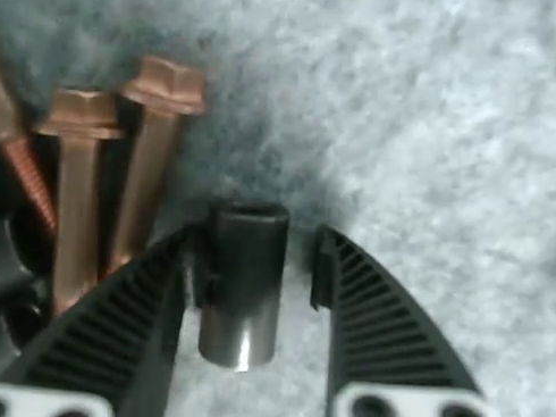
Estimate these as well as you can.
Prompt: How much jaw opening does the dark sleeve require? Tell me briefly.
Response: The dark sleeve: about 1.5 centimeters.

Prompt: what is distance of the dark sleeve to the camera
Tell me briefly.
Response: I'd estimate 10.8 centimeters.

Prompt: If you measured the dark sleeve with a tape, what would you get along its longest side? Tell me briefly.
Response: I make the dark sleeve about 3.5 centimeters.

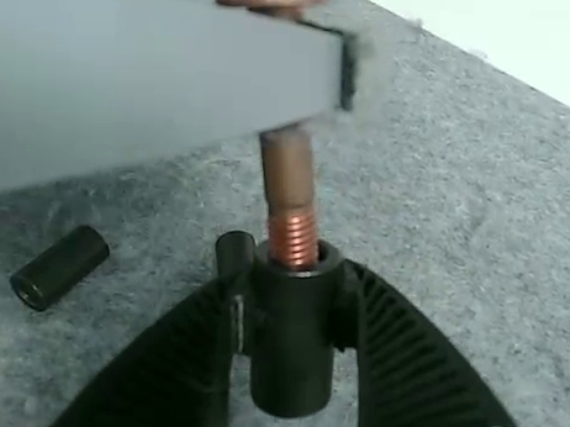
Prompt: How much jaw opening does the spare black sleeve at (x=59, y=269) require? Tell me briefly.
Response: The spare black sleeve at (x=59, y=269): about 1.7 centimeters.

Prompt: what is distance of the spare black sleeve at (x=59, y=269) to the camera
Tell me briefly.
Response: I'd estimate 21.6 centimeters.

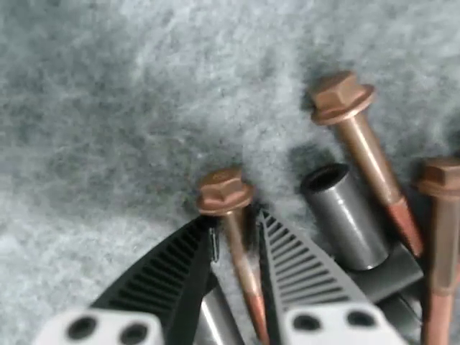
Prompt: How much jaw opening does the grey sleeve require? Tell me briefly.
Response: The grey sleeve: about 1.9 centimeters.

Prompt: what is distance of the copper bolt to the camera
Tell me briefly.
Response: I'd estimate 11.1 centimeters.

